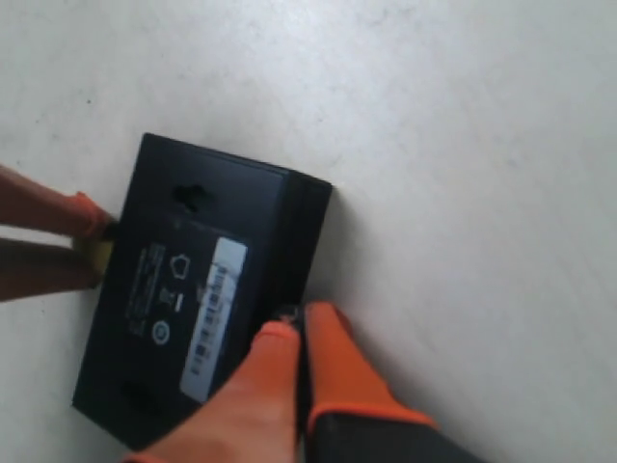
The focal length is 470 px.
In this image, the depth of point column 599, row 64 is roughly 9.9 cm.
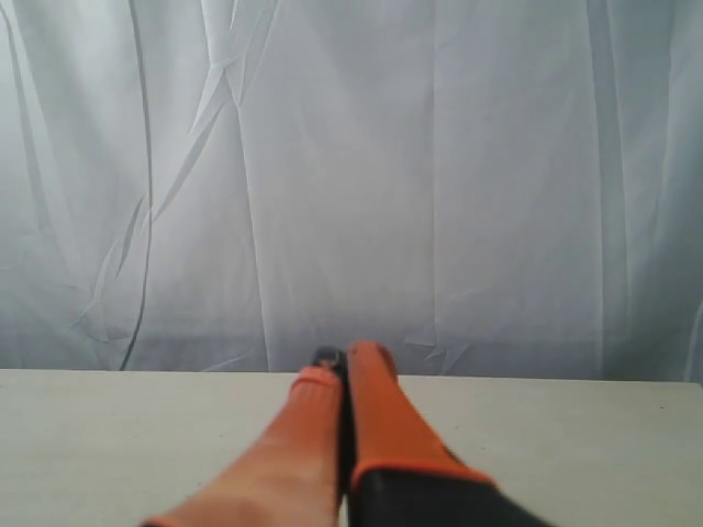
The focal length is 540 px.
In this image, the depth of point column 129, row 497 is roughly 51.9 cm.
